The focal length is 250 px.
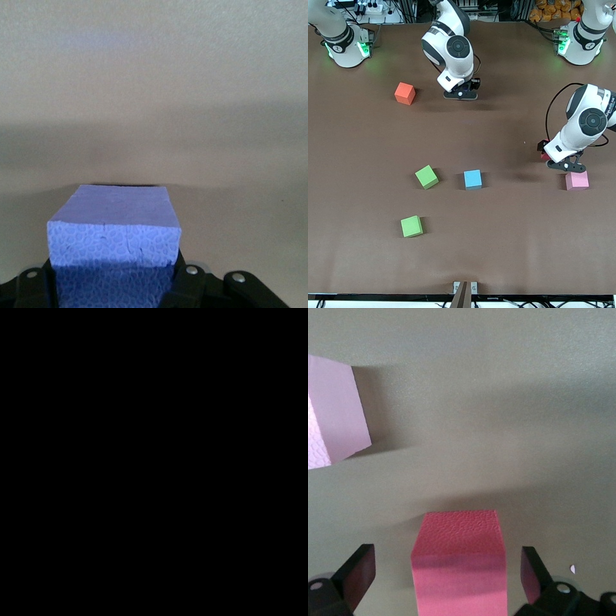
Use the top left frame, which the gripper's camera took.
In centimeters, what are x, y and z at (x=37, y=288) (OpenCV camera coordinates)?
(-4.7, 5.4, 9.5)

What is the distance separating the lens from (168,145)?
0.572 feet

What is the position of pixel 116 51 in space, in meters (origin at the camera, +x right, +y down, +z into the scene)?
(-0.023, -0.064, 0.152)

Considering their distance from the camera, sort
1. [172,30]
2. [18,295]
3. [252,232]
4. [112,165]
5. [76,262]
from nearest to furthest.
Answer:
[18,295] → [76,262] → [172,30] → [112,165] → [252,232]

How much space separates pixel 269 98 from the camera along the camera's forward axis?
16.7cm

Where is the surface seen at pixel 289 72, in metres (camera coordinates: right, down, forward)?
(0.086, -0.051, 0.163)

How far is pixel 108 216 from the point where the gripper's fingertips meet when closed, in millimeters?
52

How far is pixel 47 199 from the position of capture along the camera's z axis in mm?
184

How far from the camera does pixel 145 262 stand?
117mm

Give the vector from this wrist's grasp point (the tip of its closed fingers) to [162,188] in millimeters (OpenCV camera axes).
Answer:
(28, -36, 12)

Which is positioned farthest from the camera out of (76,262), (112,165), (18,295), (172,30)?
(112,165)

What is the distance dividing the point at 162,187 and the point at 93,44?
0.107 meters

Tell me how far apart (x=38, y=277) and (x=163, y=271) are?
5.7 centimetres

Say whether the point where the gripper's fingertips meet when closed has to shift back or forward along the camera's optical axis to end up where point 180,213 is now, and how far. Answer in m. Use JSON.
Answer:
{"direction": "forward", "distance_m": 0.031}

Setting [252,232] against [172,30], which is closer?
[172,30]

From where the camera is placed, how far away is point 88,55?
0.498 feet

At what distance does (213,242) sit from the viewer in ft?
0.669

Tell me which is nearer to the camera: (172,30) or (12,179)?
(172,30)

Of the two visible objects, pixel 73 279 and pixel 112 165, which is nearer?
pixel 73 279

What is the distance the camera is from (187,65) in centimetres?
15.8

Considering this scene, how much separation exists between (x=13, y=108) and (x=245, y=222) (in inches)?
7.47

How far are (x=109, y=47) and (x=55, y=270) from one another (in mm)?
129

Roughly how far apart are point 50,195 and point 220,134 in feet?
0.434

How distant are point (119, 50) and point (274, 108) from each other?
0.355ft

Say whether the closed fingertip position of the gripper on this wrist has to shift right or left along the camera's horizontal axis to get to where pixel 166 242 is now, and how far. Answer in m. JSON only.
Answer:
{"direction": "right", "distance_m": 0.029}

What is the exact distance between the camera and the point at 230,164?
182 millimetres

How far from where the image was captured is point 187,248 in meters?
0.204
